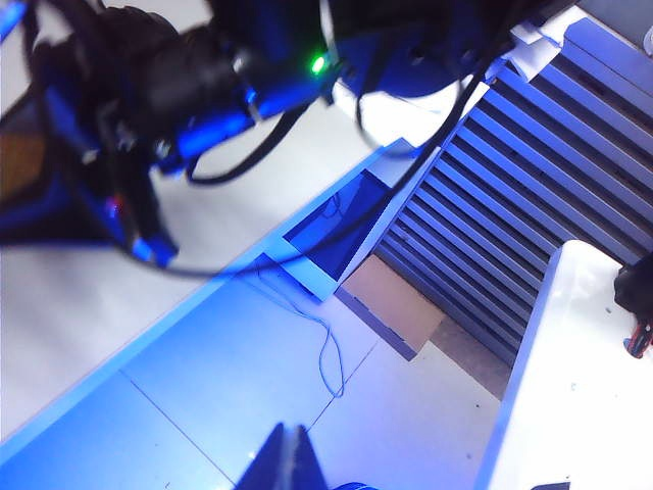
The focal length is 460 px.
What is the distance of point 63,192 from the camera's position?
0.211 meters

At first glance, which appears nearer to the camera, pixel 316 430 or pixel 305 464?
pixel 305 464

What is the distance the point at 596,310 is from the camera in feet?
1.392

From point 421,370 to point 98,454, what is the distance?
2.391 feet

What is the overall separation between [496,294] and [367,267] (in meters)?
0.338

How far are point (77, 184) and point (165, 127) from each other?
0.050 meters

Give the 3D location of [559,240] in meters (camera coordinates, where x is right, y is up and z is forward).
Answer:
(0.487, 0.013, 1.010)

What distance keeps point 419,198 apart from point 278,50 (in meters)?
0.941

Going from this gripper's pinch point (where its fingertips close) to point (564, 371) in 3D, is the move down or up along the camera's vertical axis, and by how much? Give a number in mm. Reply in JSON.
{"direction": "down", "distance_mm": 61}

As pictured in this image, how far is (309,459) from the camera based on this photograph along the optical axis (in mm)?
83

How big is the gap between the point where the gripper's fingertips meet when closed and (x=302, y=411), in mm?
965

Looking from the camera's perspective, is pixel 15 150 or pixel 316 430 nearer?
pixel 15 150

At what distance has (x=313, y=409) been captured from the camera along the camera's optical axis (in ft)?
3.326

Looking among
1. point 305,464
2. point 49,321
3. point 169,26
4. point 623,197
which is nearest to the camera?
point 305,464

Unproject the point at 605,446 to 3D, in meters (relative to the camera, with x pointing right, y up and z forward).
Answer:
(0.198, -0.147, 0.340)

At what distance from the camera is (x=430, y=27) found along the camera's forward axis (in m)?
0.209

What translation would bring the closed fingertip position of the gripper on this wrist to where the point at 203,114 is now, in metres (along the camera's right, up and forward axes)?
(-0.055, 0.102, 0.133)

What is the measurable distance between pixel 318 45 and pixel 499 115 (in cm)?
80.4

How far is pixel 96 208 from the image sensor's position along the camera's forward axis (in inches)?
7.88

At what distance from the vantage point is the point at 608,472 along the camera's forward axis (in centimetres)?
32.8

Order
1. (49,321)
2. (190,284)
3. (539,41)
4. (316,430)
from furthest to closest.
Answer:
1. (316,430)
2. (539,41)
3. (190,284)
4. (49,321)

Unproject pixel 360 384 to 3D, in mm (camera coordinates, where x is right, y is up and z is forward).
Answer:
(60, -325, 1089)

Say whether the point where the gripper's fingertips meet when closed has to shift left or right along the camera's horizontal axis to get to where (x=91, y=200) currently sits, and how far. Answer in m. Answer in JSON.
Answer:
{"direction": "left", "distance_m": 0.095}

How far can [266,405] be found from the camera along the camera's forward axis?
984mm

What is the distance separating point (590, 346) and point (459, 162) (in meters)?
0.692

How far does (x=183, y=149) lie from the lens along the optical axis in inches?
9.29
